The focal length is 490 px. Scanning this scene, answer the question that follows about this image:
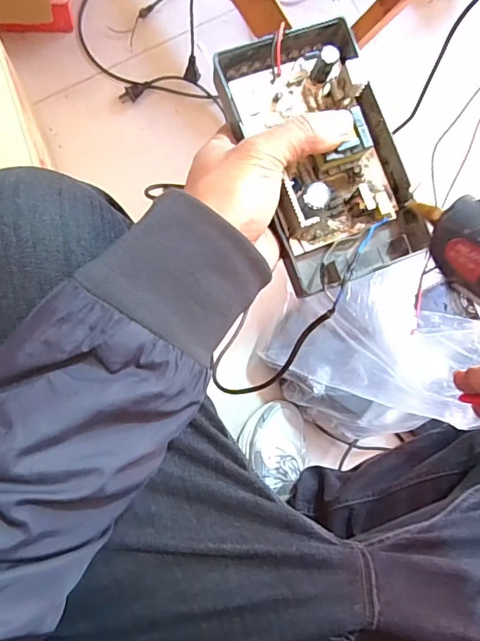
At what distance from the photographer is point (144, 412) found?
0.245 meters

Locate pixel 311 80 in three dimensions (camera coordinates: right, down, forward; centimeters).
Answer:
(4.8, -16.3, 33.1)

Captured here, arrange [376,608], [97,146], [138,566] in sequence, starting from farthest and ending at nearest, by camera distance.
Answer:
[97,146], [376,608], [138,566]

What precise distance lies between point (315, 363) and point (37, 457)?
1.751 feet

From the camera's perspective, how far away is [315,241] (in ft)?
1.068

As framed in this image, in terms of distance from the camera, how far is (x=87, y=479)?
0.751 feet

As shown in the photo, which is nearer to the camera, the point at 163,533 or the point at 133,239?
the point at 133,239

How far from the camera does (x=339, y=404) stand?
2.316 feet

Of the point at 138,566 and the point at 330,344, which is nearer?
the point at 138,566

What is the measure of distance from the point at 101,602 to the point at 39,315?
193 mm

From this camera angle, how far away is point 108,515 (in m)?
0.254

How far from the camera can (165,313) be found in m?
0.254

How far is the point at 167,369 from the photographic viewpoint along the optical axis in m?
0.248

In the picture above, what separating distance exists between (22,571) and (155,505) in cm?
11.0

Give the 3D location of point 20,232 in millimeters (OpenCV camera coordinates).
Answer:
(-122, -49, 269)

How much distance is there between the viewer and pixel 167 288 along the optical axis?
25.3 centimetres

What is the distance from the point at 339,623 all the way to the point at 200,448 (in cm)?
16.0

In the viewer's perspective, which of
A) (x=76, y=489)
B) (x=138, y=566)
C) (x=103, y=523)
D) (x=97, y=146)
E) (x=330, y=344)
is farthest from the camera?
(x=97, y=146)

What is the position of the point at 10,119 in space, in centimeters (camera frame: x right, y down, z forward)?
(-22.9, -20.1, 48.6)

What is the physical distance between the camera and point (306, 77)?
33.0cm

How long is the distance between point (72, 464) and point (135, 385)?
46 millimetres

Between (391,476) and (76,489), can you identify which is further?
(391,476)

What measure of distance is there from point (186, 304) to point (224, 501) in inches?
6.19
